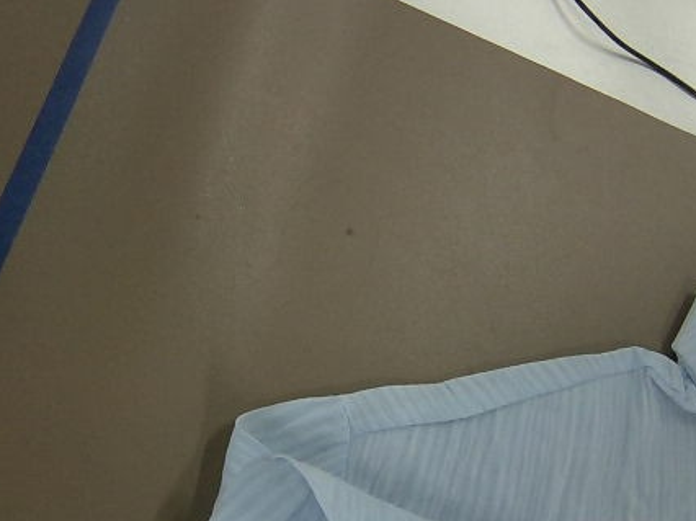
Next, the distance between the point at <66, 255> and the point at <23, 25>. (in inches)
4 inches
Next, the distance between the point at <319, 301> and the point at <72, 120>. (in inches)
4 inches
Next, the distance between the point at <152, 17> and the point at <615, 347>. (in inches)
9 inches
